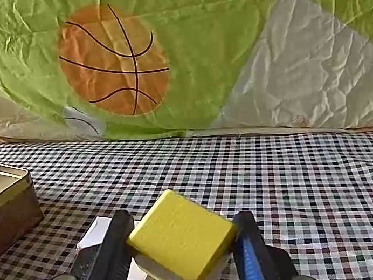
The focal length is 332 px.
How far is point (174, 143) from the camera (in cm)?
47.9
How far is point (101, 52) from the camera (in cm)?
42.9
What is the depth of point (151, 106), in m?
0.45
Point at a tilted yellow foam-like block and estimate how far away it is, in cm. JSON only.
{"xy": [179, 240], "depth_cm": 9.8}
